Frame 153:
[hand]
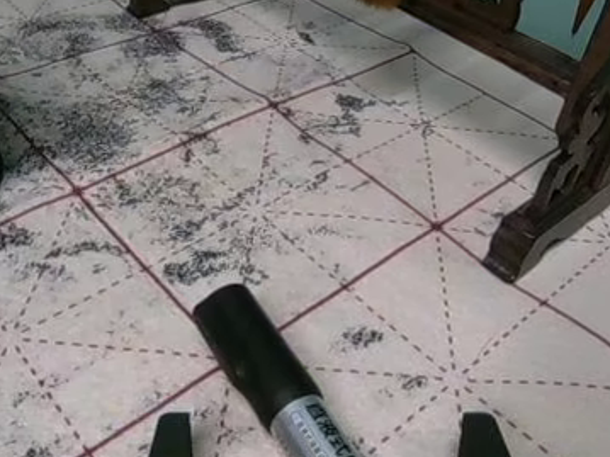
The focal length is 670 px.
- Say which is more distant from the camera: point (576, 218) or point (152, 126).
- point (152, 126)
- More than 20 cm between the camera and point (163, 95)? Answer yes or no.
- yes
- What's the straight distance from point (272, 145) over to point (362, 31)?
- 12.3 cm
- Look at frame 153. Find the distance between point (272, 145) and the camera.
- 29.3 cm
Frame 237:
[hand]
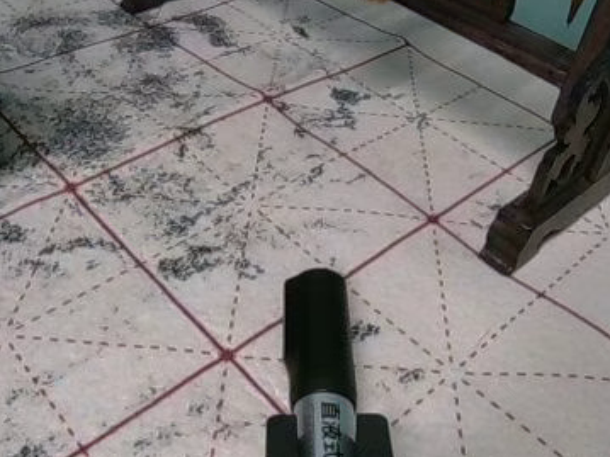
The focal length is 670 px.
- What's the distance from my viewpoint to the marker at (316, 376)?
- 16.9 cm
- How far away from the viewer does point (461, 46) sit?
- 36.2 cm
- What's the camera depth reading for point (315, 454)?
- 15.7 cm
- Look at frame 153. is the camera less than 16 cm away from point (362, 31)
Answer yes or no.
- no
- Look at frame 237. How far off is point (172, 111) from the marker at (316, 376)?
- 17.3 cm
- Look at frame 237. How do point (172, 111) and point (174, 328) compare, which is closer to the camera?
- point (174, 328)
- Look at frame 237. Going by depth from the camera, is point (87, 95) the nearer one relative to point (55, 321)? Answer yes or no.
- no
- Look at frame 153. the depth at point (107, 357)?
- 20.8 cm
